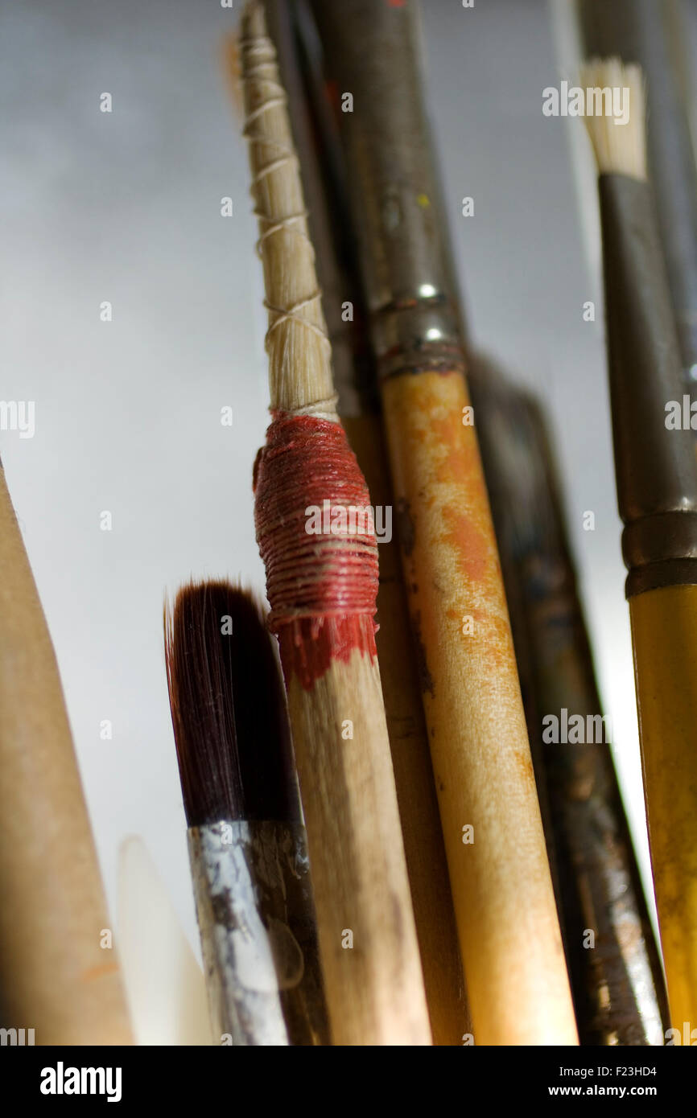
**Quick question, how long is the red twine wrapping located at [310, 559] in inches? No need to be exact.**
At its longest, the red twine wrapping located at [310, 559] measures roughly 1 inch.

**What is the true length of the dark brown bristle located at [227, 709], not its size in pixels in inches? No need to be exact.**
Along its longest axis, the dark brown bristle located at [227, 709] measures 1 inch.

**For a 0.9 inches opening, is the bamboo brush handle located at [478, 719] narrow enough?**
Yes

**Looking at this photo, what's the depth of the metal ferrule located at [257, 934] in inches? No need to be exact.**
The depth of the metal ferrule located at [257, 934] is 6 inches.

